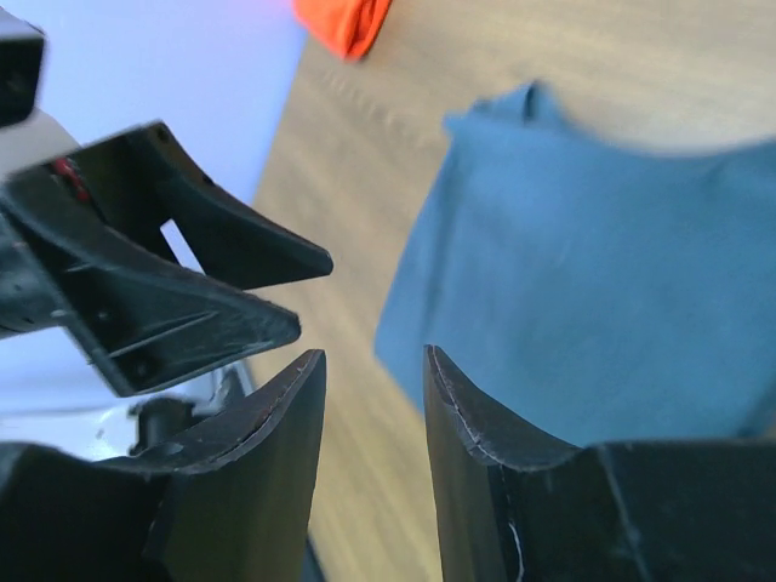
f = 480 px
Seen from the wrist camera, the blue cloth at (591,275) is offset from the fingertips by 115 mm to the right.
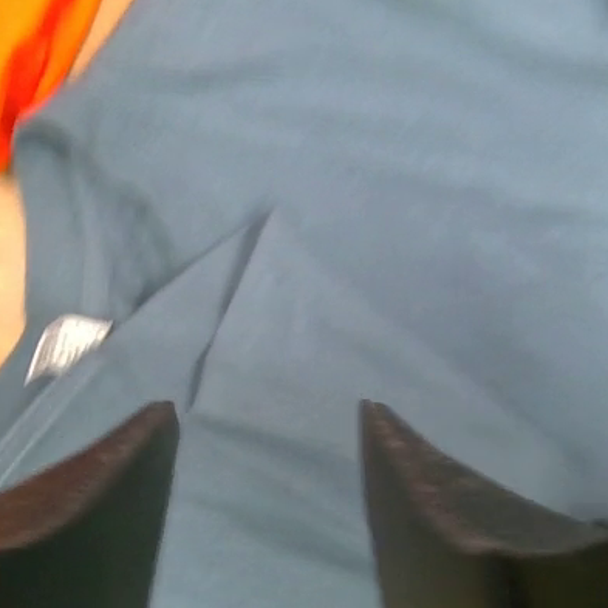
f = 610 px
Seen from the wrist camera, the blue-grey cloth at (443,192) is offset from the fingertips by 79 mm to the right.
